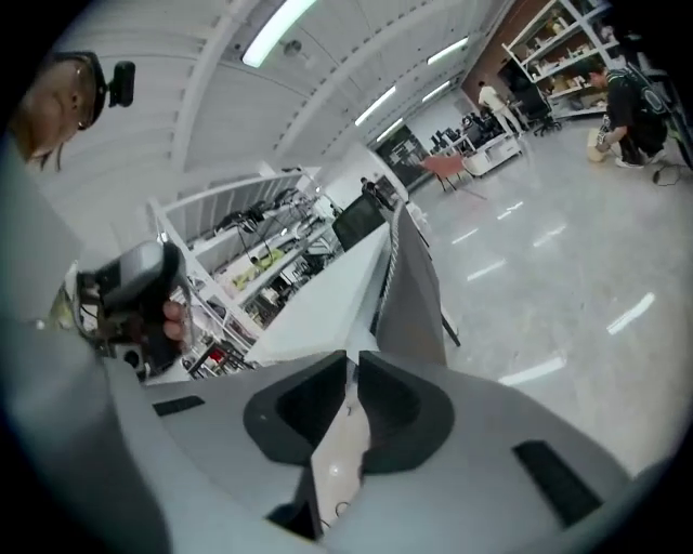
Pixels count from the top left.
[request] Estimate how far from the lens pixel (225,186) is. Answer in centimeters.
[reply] Roughly 116.1 cm.
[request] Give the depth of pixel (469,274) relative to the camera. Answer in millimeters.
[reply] Looks like 1120 mm.
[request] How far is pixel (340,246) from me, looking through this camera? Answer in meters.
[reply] 2.272 m from the camera.
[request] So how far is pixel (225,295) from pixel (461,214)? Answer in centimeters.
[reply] Straight line: 268.5 cm.
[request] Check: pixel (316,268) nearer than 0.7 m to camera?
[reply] Nope.
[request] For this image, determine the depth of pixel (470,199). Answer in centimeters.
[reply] 204.7 cm, roughly.
